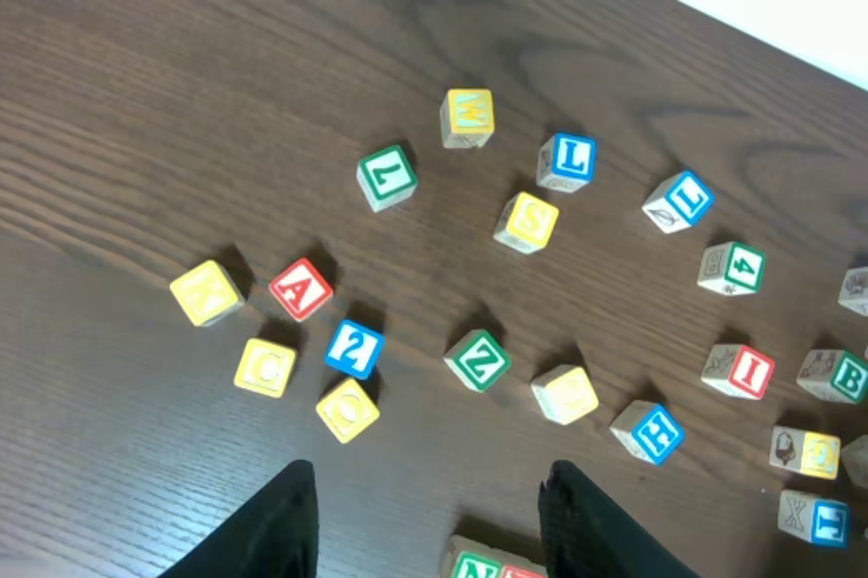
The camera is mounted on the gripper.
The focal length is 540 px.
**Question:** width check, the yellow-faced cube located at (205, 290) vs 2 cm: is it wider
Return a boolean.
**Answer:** true

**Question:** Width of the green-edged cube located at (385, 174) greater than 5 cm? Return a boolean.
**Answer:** false

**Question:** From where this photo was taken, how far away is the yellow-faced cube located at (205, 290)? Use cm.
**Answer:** 32.6

